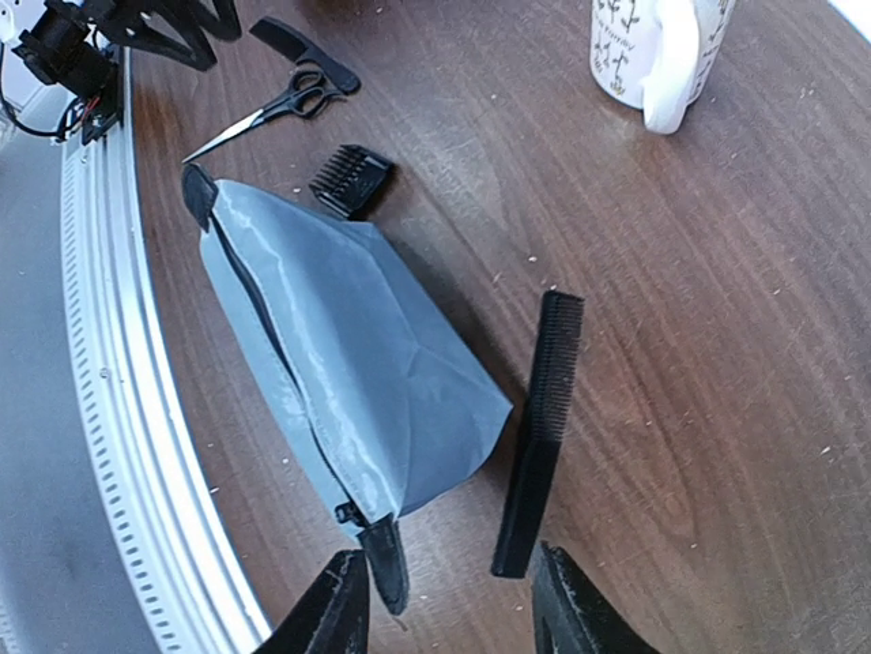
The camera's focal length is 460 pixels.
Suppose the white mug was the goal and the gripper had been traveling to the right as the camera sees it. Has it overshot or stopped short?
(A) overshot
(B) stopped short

B

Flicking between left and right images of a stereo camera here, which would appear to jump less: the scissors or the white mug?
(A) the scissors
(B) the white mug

A

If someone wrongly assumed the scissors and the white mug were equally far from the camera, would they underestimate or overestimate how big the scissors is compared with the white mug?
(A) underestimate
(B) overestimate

A

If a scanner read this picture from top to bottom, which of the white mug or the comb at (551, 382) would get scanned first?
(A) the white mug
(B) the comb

A

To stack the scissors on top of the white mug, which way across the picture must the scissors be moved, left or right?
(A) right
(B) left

A

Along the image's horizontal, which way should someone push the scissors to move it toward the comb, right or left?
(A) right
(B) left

A

